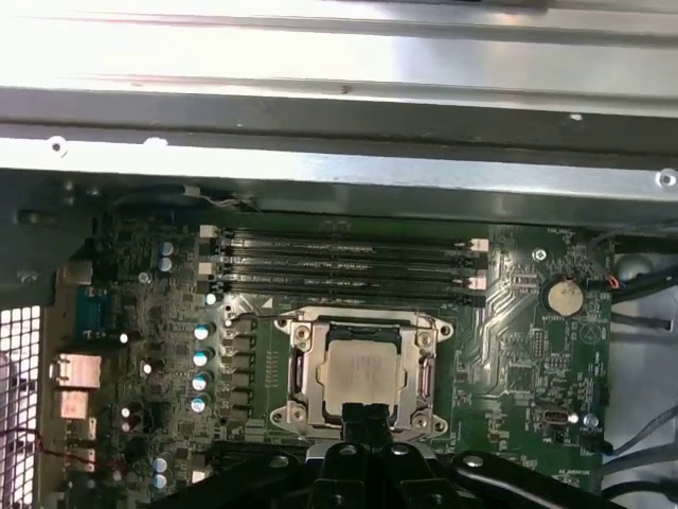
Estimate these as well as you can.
depth check: pixel [171, 159] beyond the coin battery at [561, 295]?
[1] No
[2] Yes
[1] No
Does pixel [322, 158] or the cpu cover at [360, 321] sit farther from the camera?
[1] pixel [322, 158]
[2] the cpu cover at [360, 321]
[2] the cpu cover at [360, 321]
Distance between the coin battery at [561, 295] and the cpu cover at [360, 321] please
[1] 11.4cm
[2] 20.8cm
[3] 38.0cm
[1] 11.4cm
camera to pixel [303, 420] distance pls
[1] 12.4cm
[2] 3.3cm
[3] 6.4cm
[4] 24.0cm
[4] 24.0cm
Find the depth of pixel [450, 350].
[1] 24.2cm
[2] 12.0cm
[3] 17.1cm
[1] 24.2cm
Compute the depth of pixel [160, 424] in camera coordinates.
[1] 24.4cm
[2] 14.5cm
[1] 24.4cm
Range to pixel [40, 213]?
[1] 25.8cm
[2] 16.4cm
[3] 40.5cm
[2] 16.4cm
